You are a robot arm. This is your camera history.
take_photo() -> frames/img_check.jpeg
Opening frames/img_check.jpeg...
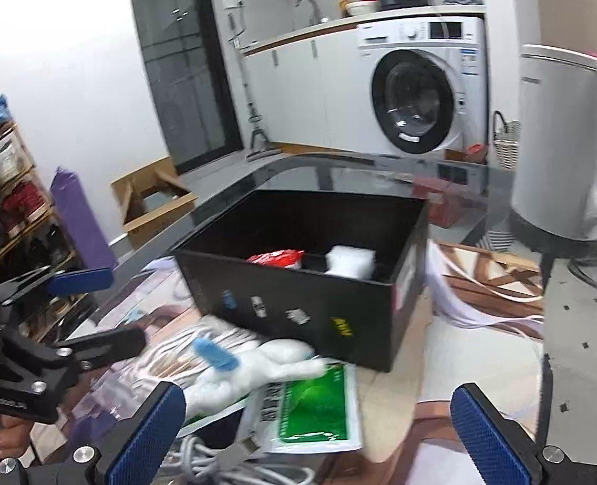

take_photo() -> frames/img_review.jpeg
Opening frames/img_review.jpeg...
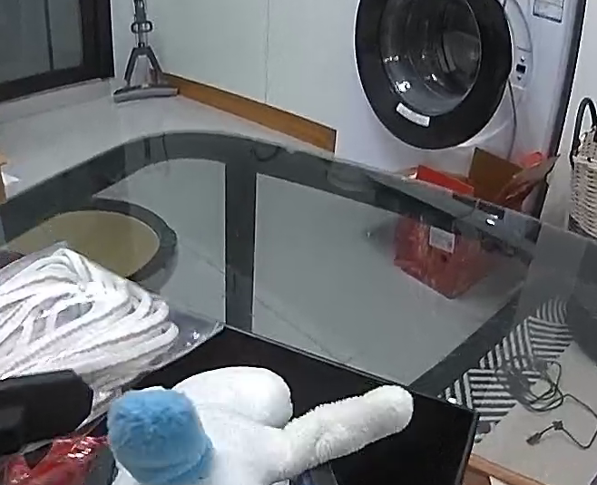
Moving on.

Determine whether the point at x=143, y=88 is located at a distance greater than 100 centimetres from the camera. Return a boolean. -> true
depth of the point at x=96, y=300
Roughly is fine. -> The depth is 16 centimetres.
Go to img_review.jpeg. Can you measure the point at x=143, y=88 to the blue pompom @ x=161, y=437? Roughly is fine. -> approx 239 centimetres
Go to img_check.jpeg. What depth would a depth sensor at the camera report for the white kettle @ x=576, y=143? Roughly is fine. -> I'd estimate 24 centimetres.
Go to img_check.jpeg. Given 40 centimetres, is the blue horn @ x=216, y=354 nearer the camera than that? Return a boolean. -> true
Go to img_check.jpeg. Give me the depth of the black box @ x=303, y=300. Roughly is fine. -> I'd estimate 20 centimetres.
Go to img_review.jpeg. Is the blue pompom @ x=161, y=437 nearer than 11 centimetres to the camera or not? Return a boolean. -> true
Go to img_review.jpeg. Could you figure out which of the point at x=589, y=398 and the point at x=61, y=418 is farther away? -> I think the point at x=589, y=398.
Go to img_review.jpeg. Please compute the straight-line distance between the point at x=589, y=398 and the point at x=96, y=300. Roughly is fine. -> Just about 27 centimetres.
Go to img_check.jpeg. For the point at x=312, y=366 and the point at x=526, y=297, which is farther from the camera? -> The point at x=526, y=297 lies farther out.
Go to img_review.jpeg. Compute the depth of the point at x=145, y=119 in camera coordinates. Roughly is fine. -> Its depth is about 205 centimetres.
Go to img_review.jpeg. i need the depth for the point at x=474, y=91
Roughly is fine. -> Somewhere near 115 centimetres.
